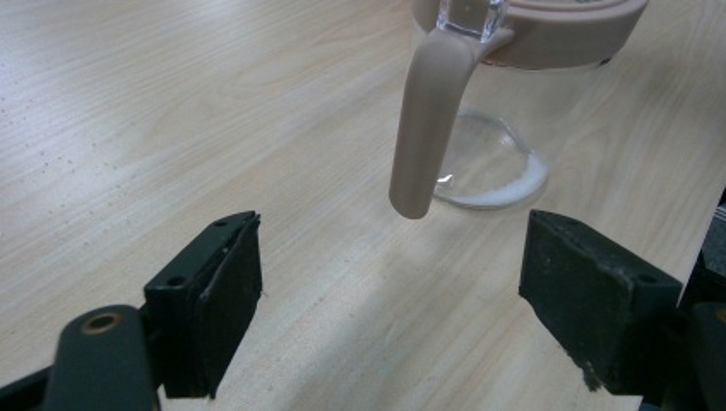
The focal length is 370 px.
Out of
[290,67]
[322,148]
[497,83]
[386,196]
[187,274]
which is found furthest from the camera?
[290,67]

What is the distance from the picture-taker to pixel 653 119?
233 mm

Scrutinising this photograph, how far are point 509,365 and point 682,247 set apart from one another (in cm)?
10.8

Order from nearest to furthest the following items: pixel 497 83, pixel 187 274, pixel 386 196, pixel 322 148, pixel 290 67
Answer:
pixel 187 274 < pixel 497 83 < pixel 386 196 < pixel 322 148 < pixel 290 67

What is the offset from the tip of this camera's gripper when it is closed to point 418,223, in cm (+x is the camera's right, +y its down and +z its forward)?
(1.7, 0.1, 6.4)

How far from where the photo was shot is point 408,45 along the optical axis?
0.930ft

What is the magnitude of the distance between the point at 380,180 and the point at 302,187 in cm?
4.1

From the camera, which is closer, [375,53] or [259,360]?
[259,360]

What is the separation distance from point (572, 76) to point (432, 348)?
0.363 feet

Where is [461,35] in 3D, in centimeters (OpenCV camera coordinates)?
(2.8, -4.9, 10.7)

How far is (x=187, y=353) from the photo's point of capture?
0.067 meters

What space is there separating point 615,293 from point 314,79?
224 millimetres

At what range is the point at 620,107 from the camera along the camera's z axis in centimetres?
24.0

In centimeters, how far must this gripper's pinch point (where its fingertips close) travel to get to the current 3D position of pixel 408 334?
5.2

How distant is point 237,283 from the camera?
0.083 meters

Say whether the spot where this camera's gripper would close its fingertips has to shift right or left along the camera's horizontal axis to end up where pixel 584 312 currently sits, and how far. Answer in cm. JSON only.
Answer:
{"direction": "right", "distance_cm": 3.5}

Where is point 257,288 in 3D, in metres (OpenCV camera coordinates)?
(-0.028, 0.022, 0.098)

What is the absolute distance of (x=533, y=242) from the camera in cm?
9.3

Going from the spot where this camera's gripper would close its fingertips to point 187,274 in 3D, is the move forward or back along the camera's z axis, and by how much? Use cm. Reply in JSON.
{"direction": "back", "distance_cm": 4.5}

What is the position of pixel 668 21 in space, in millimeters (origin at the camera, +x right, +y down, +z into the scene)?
(264, -160, 320)

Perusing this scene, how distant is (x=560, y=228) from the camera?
8.5 cm

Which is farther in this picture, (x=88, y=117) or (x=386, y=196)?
(x=88, y=117)

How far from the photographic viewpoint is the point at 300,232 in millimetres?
172

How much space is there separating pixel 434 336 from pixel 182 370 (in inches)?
3.89

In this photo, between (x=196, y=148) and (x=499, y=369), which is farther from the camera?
(x=196, y=148)

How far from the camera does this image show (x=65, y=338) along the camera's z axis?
0.198 ft

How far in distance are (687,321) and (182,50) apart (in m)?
0.311
